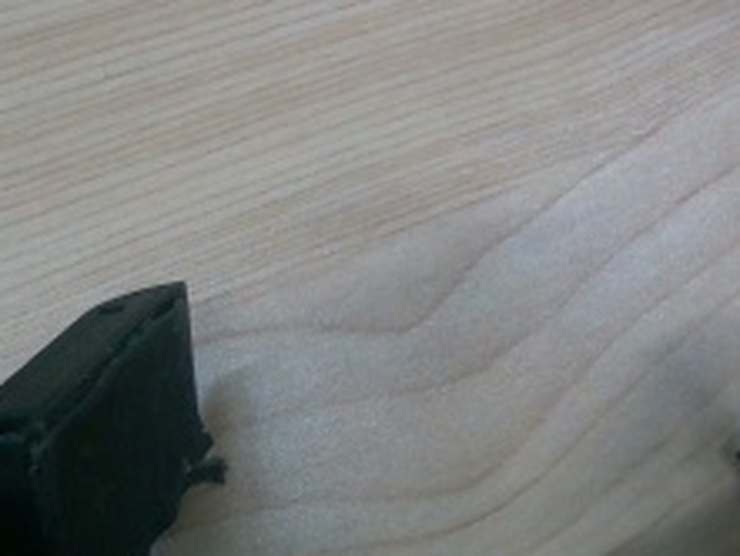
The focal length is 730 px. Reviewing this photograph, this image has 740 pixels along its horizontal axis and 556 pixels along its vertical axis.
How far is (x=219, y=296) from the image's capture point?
4.45 inches

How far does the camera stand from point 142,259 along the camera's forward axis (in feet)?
0.38

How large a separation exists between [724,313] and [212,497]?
8.0 centimetres

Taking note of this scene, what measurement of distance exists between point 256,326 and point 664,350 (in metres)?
0.06

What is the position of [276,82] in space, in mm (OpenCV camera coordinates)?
(-17, -35, 135)

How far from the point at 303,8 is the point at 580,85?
0.06 meters

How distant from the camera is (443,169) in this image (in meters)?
0.12

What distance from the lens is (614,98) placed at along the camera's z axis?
13.0cm

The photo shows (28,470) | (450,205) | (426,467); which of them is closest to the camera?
(28,470)

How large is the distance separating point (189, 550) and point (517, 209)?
71mm

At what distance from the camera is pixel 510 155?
0.408 feet

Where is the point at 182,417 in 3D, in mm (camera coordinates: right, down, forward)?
(-22, 17, 87)

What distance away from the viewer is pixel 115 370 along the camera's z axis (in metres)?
0.07

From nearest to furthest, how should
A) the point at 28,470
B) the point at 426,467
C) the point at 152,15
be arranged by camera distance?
the point at 28,470, the point at 426,467, the point at 152,15

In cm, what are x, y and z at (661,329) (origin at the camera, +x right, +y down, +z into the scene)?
(4.4, 0.8, 10.7)

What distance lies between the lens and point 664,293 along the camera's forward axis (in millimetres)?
110

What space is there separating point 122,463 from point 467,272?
60 mm

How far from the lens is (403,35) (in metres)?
0.14

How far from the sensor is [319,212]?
0.12 meters

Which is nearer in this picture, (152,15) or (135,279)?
(135,279)

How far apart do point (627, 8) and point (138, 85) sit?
0.09m

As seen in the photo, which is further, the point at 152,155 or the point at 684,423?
the point at 152,155

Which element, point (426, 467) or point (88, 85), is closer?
point (426, 467)
